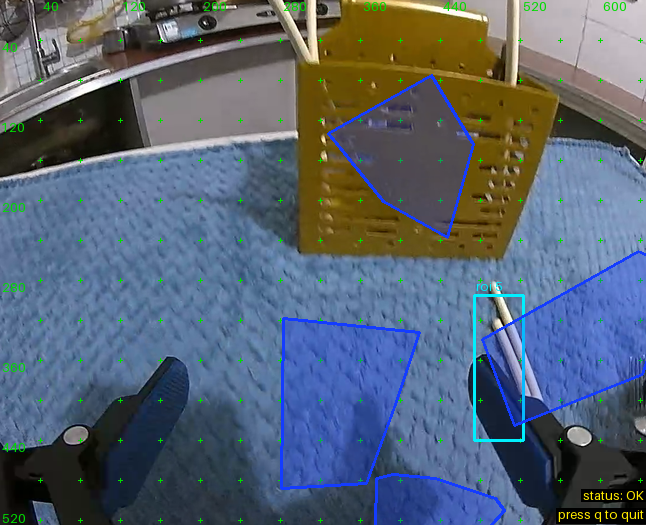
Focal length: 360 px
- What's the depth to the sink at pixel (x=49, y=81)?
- It's roughly 786 mm from the lens.
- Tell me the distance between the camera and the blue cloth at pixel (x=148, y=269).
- About 234 mm from the camera.
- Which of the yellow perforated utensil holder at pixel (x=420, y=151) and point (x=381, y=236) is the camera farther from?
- I think point (x=381, y=236).
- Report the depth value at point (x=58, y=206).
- Estimated at 290 mm.
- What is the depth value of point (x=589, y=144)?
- Point (x=589, y=144) sits about 428 mm away.
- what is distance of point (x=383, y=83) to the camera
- About 168 mm.
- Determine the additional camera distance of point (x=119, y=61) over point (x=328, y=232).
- by 577 mm
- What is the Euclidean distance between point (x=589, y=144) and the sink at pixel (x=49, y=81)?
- approx 1359 mm
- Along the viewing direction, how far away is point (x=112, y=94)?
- I'd estimate 800 mm.
